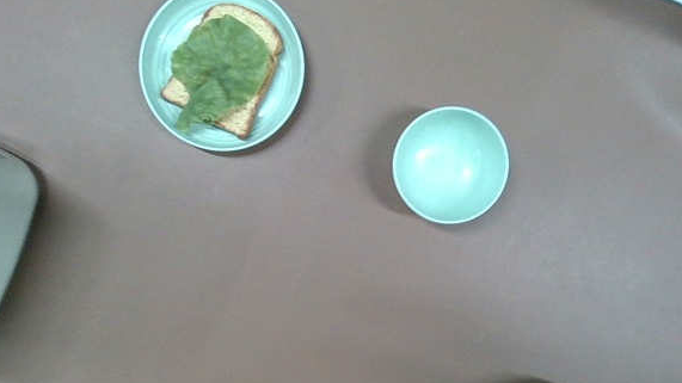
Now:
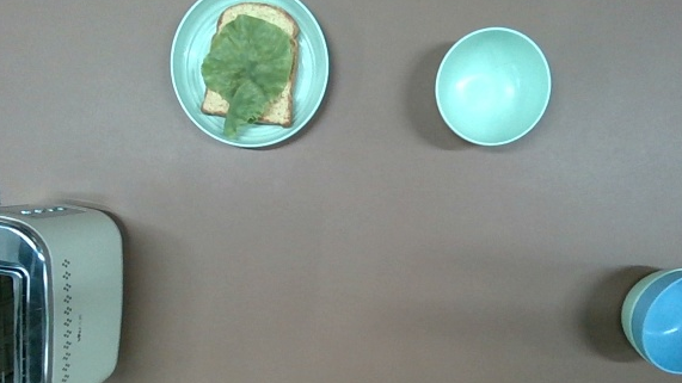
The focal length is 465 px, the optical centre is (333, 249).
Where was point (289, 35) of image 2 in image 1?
[271, 50]
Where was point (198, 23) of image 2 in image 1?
[185, 9]
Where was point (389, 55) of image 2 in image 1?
[364, 102]
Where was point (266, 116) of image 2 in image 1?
[224, 122]
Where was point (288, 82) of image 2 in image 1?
[255, 96]
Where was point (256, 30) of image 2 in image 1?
[239, 35]
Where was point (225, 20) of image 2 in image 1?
[211, 15]
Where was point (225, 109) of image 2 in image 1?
[184, 101]
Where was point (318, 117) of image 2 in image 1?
[276, 139]
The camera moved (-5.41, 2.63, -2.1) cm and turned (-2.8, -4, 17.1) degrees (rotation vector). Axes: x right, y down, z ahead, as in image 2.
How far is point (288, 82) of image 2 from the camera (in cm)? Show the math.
In image 1: (255, 96)
Lens distortion: small
Without the rotation = (255, 96) rotated by (2.8, 4, -17.1) degrees = (242, 98)
Parallax in x = 242 - 288 = -46 px
Pixels from centre = 242 - 333 = -91 px
Depth = (focal length · move right - pixels from centre · move ahead) / parallax = (465 · (-5.41) - (-91) · (-2.1)) / (-46) = (-2515.65 - 191.1) / (-46) = -2706.75 / (-46) = 58.8 cm
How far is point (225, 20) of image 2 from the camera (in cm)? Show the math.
In image 1: (211, 15)
Lens distortion: small
Without the rotation = (211, 15) rotated by (2.8, 4, -17.1) degrees = (176, 33)
Parallax in x = 176 - 225 = -49 px
Pixels from centre = 176 - 333 = -157 px
Depth = (focal length · move right - pixels from centre · move ahead) / parallax = (465 · (-5.41) - (-157) · (-2.1)) / (-49) = (-2515.65 - 329.7) / (-49) = -2845.35 / (-49) = 58.1 cm
